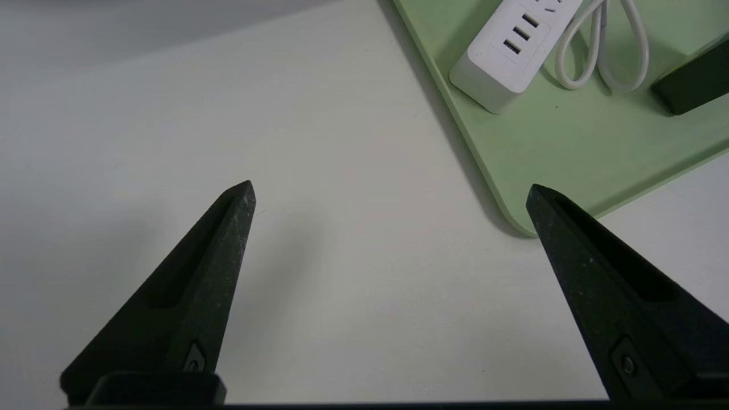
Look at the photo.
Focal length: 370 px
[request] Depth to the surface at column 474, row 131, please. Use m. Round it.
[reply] Looks like 0.27 metres.
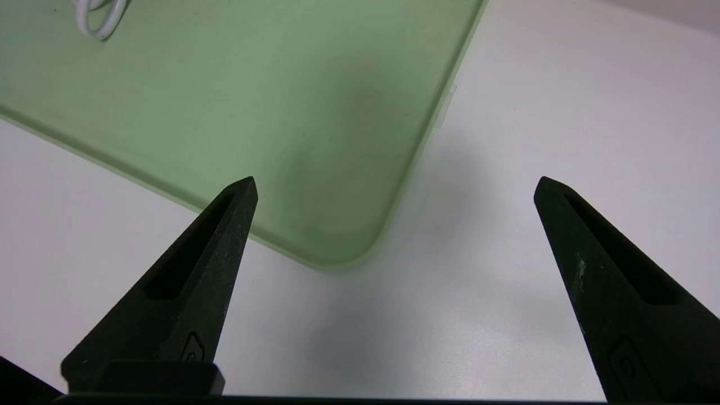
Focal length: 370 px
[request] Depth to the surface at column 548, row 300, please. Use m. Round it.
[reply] Looks like 0.21 metres.
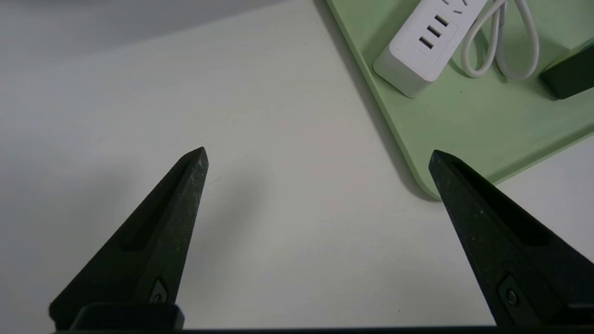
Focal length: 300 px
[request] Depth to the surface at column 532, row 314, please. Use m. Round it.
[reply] Looks like 0.07 metres.
